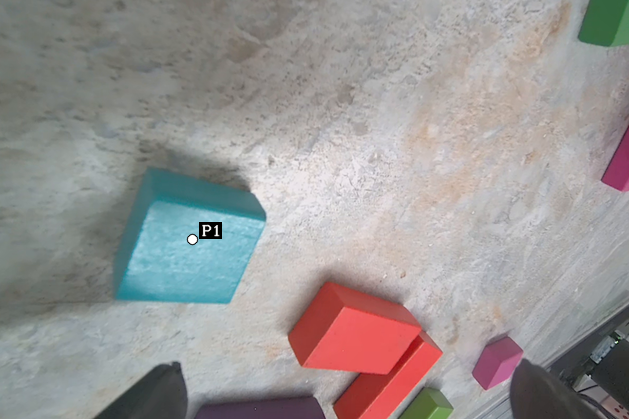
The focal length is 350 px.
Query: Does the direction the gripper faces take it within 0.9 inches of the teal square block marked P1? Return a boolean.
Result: False
